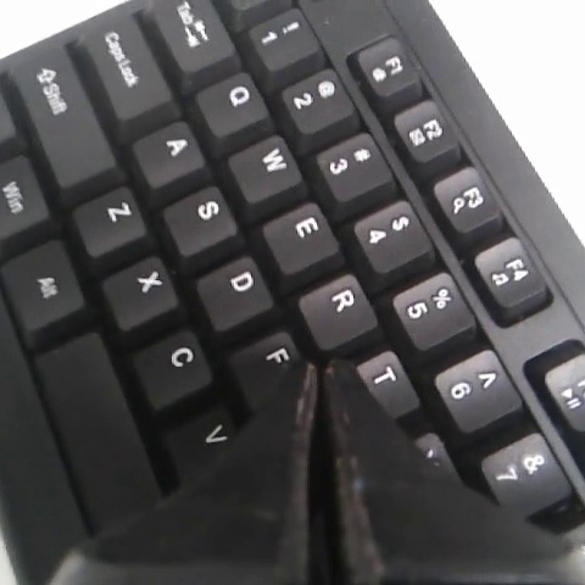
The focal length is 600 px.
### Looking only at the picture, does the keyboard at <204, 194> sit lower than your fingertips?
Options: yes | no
no

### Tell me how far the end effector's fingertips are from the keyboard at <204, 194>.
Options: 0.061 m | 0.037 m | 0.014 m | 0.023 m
0.061 m

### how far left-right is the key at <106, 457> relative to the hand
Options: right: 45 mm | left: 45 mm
left: 45 mm

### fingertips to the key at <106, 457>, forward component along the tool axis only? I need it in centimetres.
0.7 cm.

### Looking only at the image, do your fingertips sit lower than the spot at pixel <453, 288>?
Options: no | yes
yes

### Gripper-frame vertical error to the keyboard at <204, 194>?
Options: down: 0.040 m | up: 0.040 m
up: 0.040 m

